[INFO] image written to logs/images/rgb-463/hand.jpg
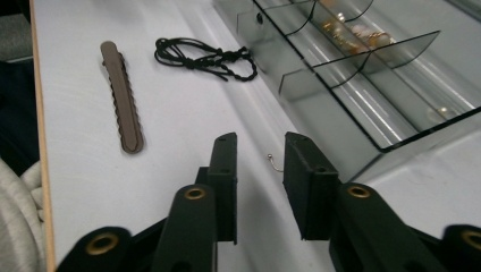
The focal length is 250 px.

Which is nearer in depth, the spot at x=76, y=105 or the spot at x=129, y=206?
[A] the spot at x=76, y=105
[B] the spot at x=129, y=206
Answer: B
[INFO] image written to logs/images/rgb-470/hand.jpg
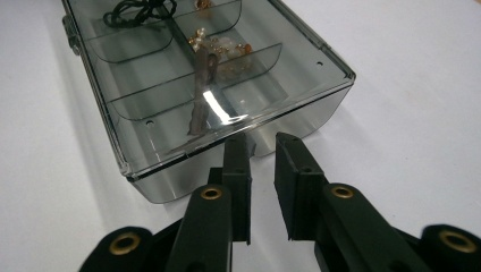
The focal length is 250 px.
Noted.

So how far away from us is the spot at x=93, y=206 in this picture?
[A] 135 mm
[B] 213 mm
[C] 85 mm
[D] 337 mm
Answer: A
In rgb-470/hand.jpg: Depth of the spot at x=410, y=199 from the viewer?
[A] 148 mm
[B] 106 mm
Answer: A
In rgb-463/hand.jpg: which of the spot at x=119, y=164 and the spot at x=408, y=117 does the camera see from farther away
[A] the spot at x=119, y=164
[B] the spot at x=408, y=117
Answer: B
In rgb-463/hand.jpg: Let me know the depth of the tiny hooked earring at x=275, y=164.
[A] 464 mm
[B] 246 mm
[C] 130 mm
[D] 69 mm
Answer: C
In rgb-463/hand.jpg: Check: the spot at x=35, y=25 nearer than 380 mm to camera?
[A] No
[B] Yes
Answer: B
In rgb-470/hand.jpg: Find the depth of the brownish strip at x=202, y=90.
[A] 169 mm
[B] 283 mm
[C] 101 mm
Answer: A
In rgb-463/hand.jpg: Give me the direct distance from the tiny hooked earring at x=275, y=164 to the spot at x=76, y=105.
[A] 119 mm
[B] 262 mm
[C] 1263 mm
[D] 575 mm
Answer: A
